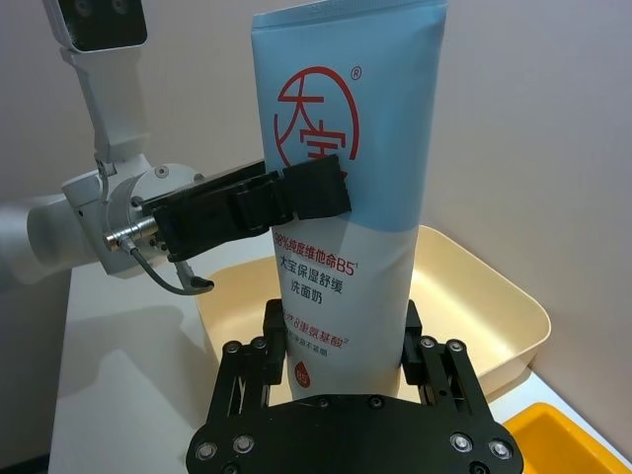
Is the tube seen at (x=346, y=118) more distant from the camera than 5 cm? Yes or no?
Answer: Yes.
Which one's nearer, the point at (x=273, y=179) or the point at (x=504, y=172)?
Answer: point at (x=273, y=179)
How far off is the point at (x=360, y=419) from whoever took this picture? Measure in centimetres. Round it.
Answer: 12
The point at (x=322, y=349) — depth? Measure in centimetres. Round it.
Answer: 14
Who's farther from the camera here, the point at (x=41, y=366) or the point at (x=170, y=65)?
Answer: point at (x=41, y=366)
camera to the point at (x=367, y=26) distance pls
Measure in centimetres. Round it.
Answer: 9
